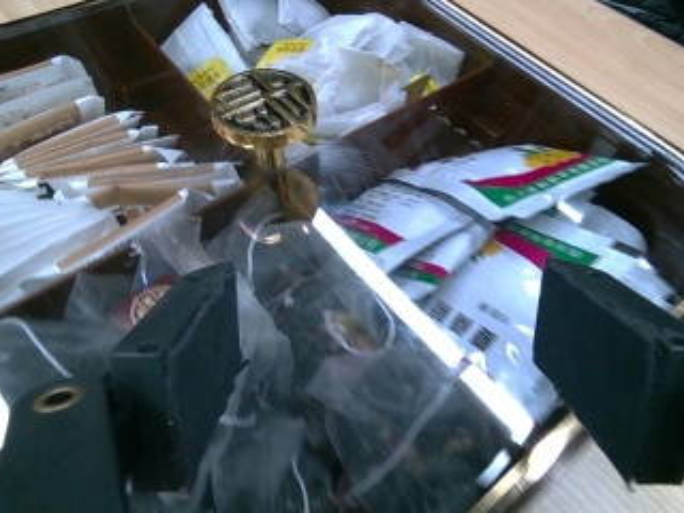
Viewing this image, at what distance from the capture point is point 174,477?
68mm

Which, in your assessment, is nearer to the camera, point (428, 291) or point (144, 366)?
point (144, 366)

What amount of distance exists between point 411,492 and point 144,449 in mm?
76

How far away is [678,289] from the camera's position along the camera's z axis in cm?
15.3

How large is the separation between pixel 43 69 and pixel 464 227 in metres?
0.186

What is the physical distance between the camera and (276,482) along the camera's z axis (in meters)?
0.115

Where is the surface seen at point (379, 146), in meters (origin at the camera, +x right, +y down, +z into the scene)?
(0.016, -0.047, 0.198)

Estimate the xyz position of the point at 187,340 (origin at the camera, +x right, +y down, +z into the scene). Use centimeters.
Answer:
(-2.3, 1.3, 7.0)

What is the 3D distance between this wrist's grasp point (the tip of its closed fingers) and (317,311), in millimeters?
32

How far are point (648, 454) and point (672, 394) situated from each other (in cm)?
1.1

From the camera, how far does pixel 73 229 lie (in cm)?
15.0

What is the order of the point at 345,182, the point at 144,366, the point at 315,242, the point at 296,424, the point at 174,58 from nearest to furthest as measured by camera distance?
the point at 144,366
the point at 296,424
the point at 315,242
the point at 345,182
the point at 174,58

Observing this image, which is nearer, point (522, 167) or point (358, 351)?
point (358, 351)

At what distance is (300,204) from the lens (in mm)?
163

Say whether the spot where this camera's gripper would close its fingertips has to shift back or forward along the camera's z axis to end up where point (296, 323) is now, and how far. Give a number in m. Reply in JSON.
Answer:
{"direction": "forward", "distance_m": 0.023}

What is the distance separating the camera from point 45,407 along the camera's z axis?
0.200 ft

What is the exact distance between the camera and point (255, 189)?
16.5 centimetres

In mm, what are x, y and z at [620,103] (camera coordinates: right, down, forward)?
(177, -97, 290)

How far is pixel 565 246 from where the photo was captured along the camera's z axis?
162 millimetres

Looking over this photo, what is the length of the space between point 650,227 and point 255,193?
0.533 ft

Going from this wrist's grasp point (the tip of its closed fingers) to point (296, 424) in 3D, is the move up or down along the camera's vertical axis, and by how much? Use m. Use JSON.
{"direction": "down", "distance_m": 0.035}

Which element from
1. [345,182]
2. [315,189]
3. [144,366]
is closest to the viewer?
[144,366]

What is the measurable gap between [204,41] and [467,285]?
0.169m

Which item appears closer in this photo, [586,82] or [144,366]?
[144,366]

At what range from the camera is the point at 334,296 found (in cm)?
14.0

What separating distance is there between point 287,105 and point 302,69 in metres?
0.066

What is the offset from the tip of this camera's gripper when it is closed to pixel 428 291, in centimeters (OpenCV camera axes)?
(1.8, 0.3, 4.0)
